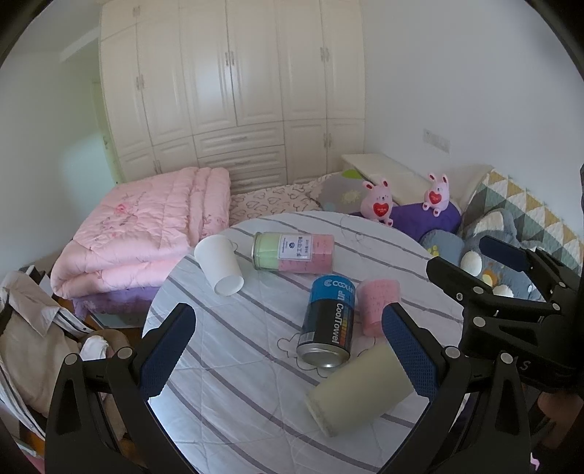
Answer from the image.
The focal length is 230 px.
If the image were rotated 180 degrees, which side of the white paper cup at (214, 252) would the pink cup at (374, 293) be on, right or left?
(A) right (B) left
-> B
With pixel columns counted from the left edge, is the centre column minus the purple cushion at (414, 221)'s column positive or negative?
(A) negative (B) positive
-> A
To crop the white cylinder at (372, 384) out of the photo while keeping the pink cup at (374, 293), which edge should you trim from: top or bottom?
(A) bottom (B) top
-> A
